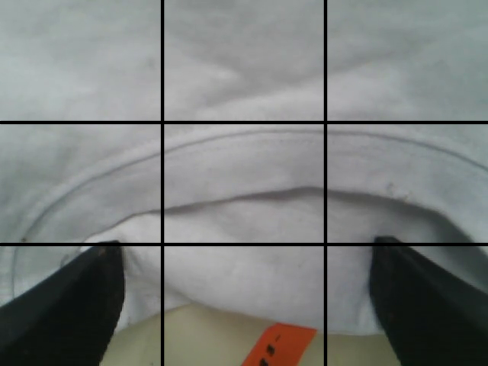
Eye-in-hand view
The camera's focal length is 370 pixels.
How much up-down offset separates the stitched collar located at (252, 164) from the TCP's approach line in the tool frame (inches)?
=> Up: 1.4in.
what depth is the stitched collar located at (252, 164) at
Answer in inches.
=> 4.2in.
